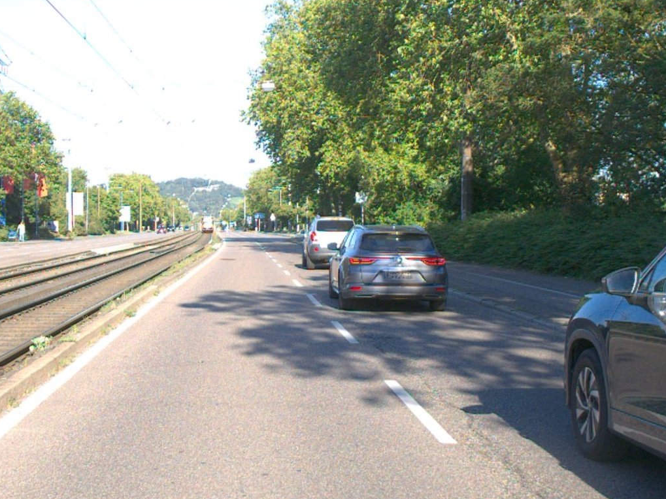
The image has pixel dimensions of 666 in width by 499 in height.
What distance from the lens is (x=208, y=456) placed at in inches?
272

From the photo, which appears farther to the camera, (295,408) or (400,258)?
(400,258)

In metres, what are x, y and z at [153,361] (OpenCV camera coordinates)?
(-1.96, 1.16, 11.41)

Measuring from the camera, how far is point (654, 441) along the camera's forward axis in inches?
240

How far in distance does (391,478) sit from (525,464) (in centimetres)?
98

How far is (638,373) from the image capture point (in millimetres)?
6372

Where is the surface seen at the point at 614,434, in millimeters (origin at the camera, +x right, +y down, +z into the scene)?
(1735, 1088, 6680)

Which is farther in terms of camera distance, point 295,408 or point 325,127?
point 325,127

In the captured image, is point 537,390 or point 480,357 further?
point 480,357

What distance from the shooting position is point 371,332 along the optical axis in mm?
14573

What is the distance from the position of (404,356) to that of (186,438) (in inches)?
201

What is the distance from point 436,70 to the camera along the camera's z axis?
35103 mm

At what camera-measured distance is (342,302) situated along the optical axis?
58.5 feet

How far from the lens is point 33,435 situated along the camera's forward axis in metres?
7.39

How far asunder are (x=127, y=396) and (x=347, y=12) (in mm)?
43960

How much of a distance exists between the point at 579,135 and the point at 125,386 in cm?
2243

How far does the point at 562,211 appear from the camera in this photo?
35913 millimetres

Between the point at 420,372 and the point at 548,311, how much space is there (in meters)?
7.63

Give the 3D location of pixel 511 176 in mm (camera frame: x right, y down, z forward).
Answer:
(7076, -2794, 42427)

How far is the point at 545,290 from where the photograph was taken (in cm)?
2290

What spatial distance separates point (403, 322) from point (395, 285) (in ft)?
3.00

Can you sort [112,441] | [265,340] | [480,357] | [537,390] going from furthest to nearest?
[265,340] → [480,357] → [537,390] → [112,441]

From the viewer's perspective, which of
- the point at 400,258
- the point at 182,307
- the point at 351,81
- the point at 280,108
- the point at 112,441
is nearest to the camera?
the point at 112,441
